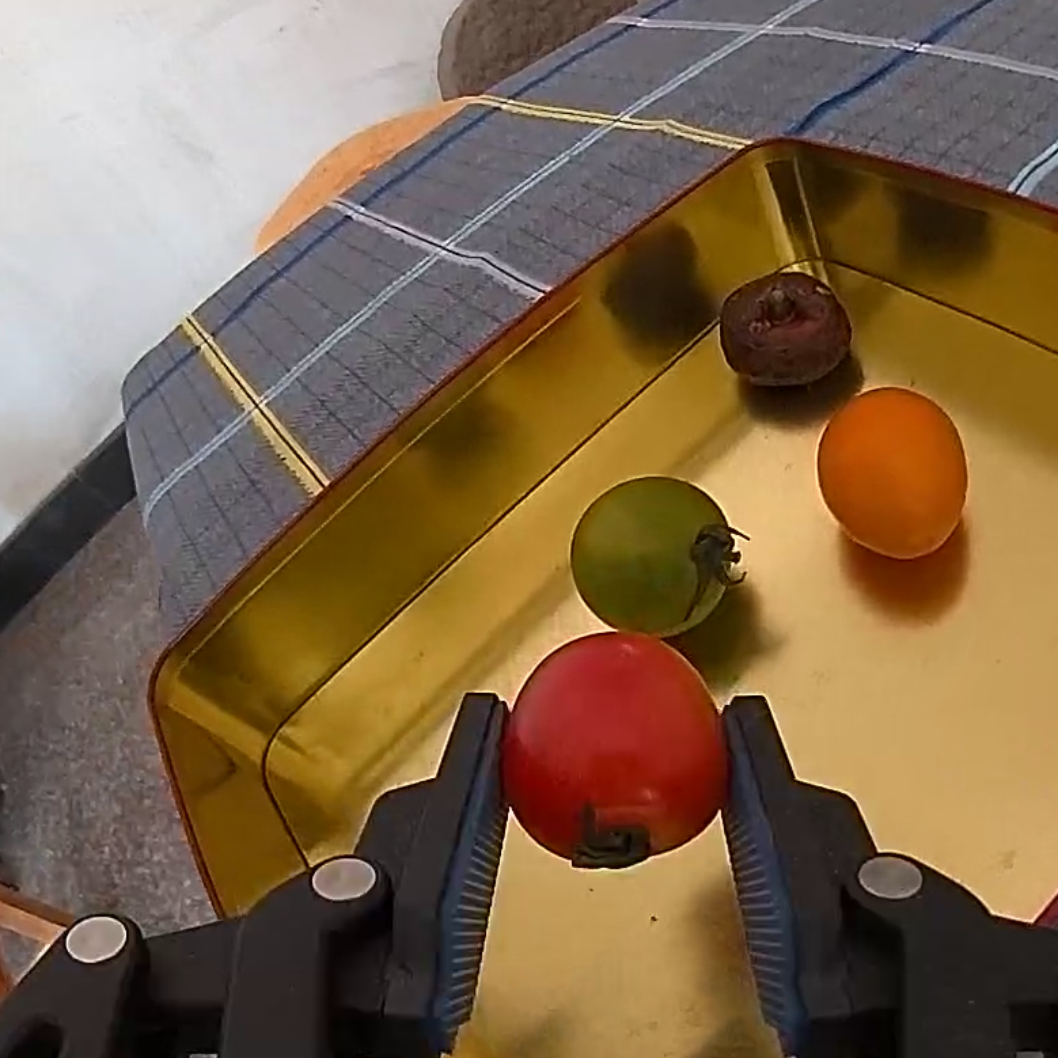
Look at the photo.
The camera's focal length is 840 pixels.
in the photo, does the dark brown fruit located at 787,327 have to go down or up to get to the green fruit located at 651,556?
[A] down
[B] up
A

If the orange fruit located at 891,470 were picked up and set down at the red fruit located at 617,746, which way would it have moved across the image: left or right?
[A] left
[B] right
A

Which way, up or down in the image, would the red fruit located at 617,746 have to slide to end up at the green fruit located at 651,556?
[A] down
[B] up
B

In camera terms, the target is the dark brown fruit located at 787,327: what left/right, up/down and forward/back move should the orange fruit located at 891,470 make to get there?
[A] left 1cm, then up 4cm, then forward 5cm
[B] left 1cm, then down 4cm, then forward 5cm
A

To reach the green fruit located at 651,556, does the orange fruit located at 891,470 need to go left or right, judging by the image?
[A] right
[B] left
B

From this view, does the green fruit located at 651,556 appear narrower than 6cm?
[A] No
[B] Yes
B

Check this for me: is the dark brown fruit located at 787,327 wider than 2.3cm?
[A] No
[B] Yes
B

